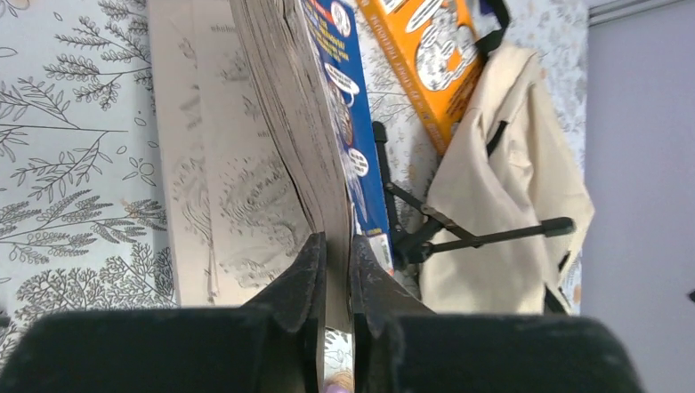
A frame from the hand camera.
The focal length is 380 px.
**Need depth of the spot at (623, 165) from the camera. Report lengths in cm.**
74.8 cm, roughly.

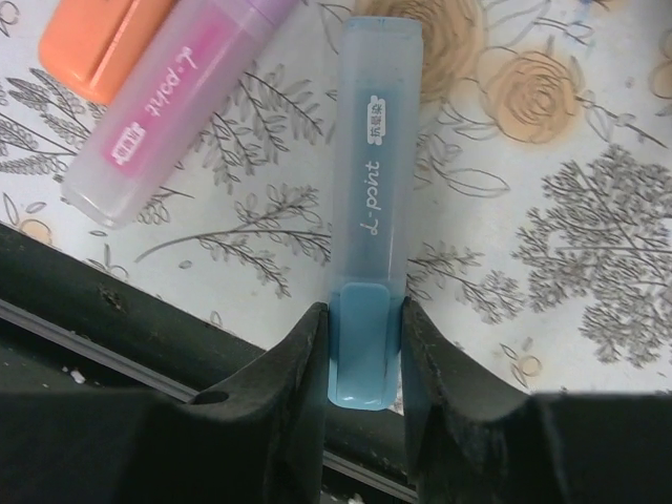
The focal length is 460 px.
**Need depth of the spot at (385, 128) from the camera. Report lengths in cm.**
12.4 cm, roughly.

